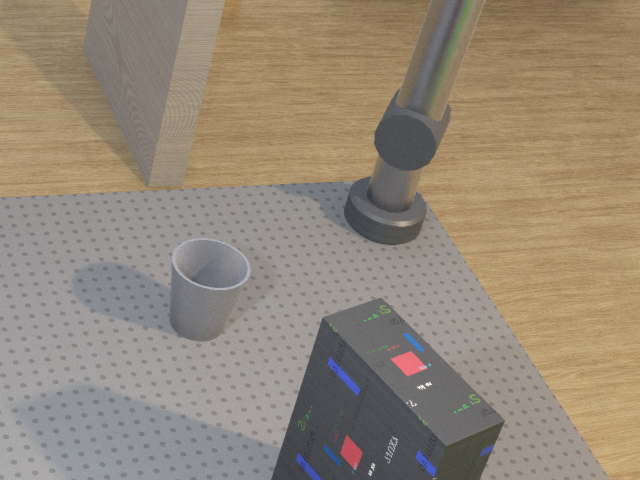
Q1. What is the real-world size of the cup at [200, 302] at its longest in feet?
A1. 0.3 feet

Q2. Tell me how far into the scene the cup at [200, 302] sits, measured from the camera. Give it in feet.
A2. 5.2 feet

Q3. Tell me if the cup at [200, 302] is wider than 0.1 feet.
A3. yes

